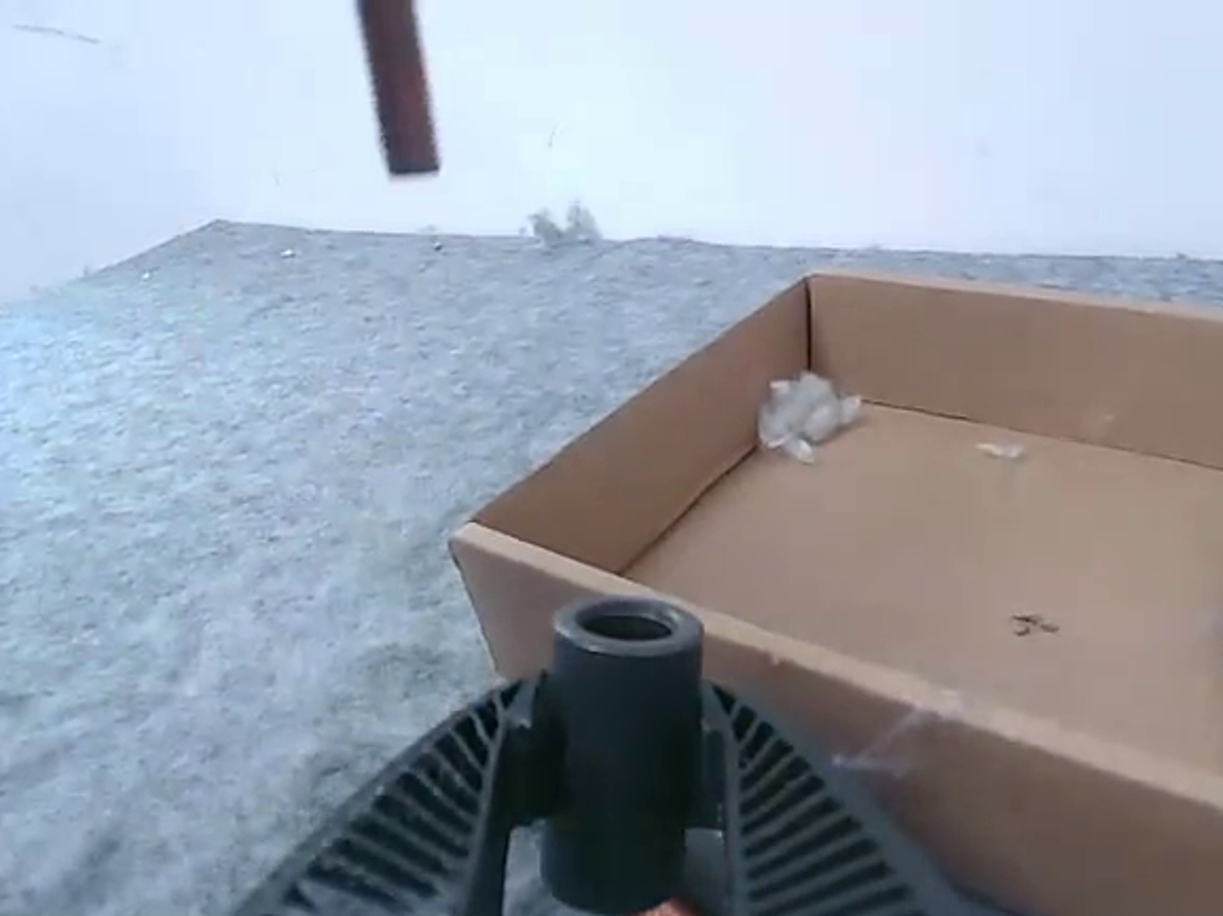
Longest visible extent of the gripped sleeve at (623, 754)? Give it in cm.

Roughly 3.9 cm

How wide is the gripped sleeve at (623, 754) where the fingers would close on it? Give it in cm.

Roughly 1.7 cm

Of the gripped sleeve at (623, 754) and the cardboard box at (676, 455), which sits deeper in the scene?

The cardboard box

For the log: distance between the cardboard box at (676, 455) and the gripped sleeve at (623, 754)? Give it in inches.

Roughly 5.8 in

